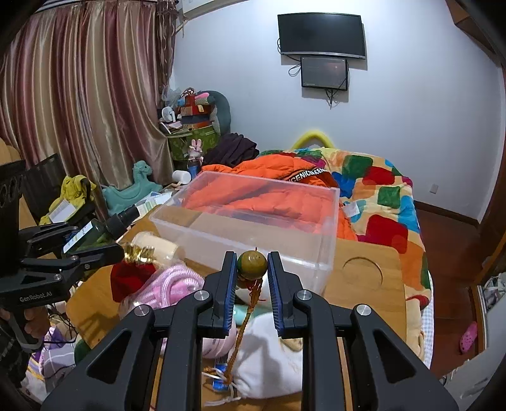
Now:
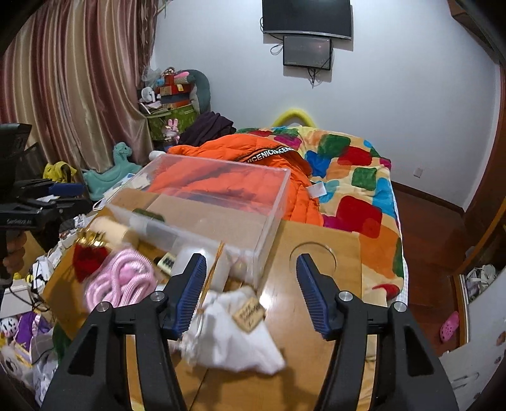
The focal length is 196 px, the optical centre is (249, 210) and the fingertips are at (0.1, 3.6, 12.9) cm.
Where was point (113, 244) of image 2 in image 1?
[161, 260]
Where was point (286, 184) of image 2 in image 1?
[337, 201]
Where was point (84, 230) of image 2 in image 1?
[129, 245]
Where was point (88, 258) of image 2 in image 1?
[132, 275]
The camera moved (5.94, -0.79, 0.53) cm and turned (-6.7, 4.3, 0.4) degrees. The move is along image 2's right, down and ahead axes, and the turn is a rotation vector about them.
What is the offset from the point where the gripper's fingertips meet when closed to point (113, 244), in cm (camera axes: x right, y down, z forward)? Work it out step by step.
In image 1: (161, 260)
Lens distortion: too large to triangulate
Depth ≈ 22.2 cm
Right of the camera ≈ -18.9 cm
Down from the camera ≈ 4.8 cm
Offset = (right, down, depth) - fingertips = (-18.9, 4.8, 22.2) - (0.1, 3.6, 12.9) = (-19.0, 1.2, 9.3) cm
Between the fingers? no
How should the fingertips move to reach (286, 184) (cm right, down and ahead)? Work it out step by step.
In image 1: (337, 201)
Lens distortion: too large to triangulate
Depth ≈ 26.4 cm
Right of the camera = (x - centre x) · depth / focal length = (286 - 249) · 26.4 / 196 = 5.0 cm
Down from the camera = (y - centre y) · depth / focal length = (184 - 210) · 26.4 / 196 = -3.5 cm
Offset = (right, down, depth) - fingertips = (5.0, -3.5, 26.4) - (0.1, 3.6, 12.9) = (4.9, -7.1, 13.5) cm
Between the fingers? no
